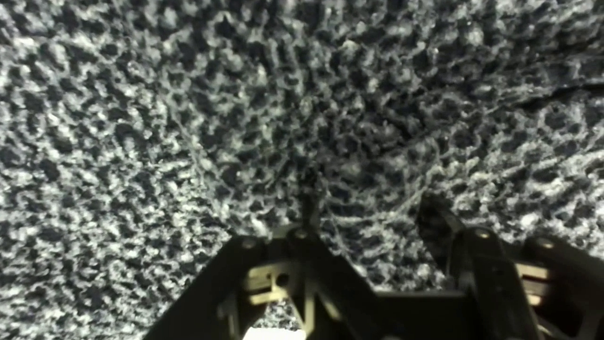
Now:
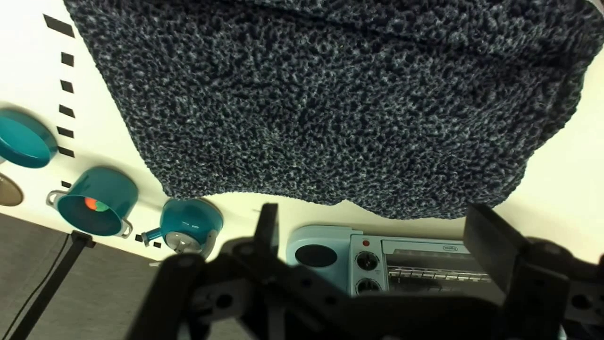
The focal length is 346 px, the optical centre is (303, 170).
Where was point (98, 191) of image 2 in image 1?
out of view
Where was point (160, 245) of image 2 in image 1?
out of view
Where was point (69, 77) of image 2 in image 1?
out of view
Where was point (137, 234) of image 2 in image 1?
out of view
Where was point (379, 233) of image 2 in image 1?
out of view
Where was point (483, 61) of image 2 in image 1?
out of view
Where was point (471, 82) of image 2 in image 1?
out of view
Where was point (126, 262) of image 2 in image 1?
out of view
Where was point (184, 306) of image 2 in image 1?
on the gripper
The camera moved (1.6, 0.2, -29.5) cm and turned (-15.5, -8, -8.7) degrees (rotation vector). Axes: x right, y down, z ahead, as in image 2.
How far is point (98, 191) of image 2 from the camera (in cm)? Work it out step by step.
Same point in image 1: out of view, so can't triangulate
Depth by eye ≈ 60.6 cm
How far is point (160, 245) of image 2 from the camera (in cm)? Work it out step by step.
Same point in image 1: out of view, so can't triangulate
Depth by eye ≈ 82.9 cm
